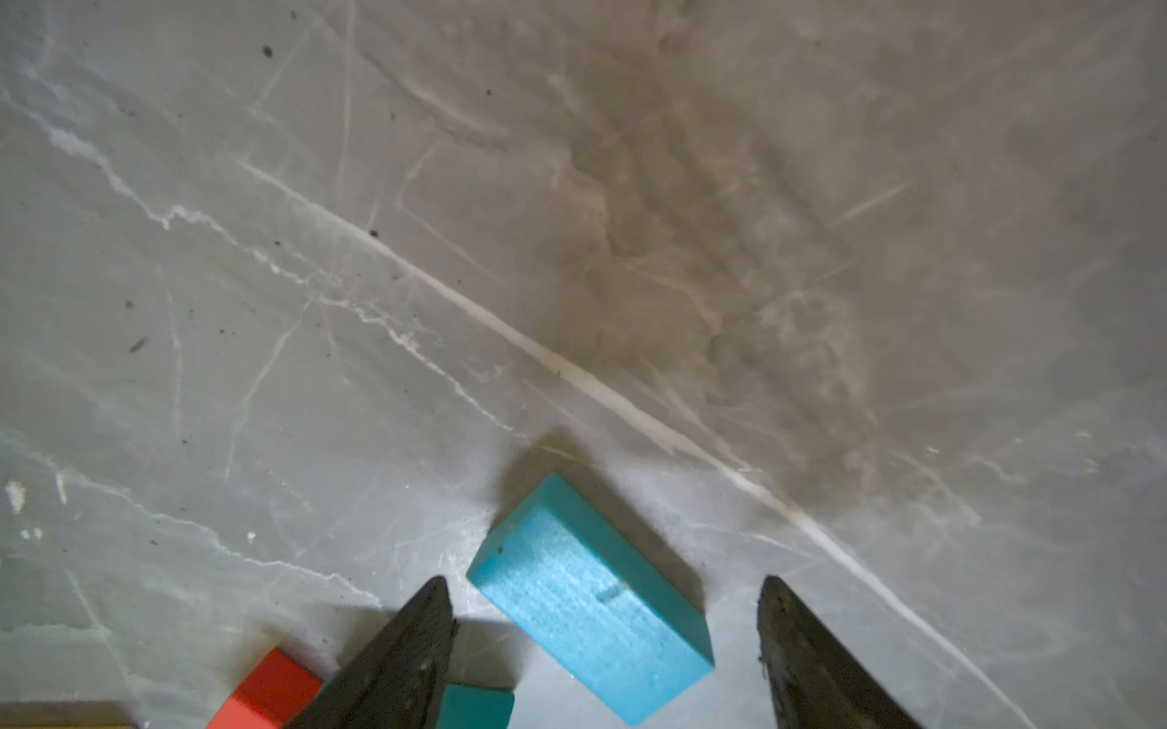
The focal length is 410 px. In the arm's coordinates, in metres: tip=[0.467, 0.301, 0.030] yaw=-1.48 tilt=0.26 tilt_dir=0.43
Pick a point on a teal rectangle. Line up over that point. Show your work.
Teal rectangle: at (586, 600)
Going straight down, the gripper lands at: (591, 582)
Gap right in the image ~ -0.001 m
Gap up in the image ~ -0.005 m
Image right, in the arm's axes = (cos(yaw), sin(yaw)) = (cos(-1.48), sin(-1.48)) = (0.091, -0.996)
Image up, in the arm's axes = (-sin(yaw), cos(yaw)) = (0.996, 0.091)
Move = gap right * image right + gap up * image up = -0.001 * (0.091, -0.996) + (-0.005) * (0.996, 0.091) = (-0.005, 0.001) m
New position = tip + move = (0.467, 0.301) + (-0.005, 0.001) = (0.462, 0.302) m
Distance to move = sqrt((-0.005)**2 + 0.001**2) = 0.005 m
Lined up already (within 0.02 m)? 0.005 < 0.02, so yes
